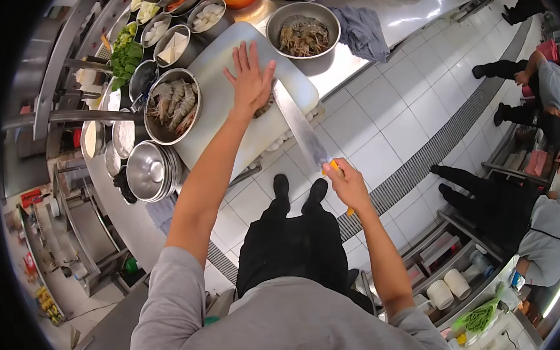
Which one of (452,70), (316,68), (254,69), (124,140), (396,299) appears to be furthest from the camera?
(452,70)

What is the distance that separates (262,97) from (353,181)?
27.2cm

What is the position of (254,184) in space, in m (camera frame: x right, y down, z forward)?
(-0.180, 0.063, 1.359)

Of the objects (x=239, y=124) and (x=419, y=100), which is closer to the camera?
(x=239, y=124)

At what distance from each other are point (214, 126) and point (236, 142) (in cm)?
13.0

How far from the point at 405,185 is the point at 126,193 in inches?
61.76

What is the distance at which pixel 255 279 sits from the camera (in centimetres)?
48.4

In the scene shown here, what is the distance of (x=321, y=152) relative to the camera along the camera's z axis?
0.458 metres

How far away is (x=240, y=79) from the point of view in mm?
414

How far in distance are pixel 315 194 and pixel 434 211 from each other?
3.201ft

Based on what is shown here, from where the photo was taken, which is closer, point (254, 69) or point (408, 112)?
point (254, 69)

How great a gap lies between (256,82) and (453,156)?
1.523 m

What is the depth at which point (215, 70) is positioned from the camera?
0.439 m

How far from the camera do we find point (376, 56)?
39.1 centimetres

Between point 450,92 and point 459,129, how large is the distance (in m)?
0.304

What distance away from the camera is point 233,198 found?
1.387 metres

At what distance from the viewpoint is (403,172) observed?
118.6 centimetres

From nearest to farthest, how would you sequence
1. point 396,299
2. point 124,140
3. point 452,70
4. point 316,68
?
1. point 396,299
2. point 316,68
3. point 124,140
4. point 452,70

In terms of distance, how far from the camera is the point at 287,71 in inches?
16.85

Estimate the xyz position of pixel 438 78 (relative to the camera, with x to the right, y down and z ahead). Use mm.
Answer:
(1163, -735, 971)

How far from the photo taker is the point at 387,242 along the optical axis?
363 mm

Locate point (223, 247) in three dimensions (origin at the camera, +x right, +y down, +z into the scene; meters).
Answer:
(-0.482, 0.601, 1.529)
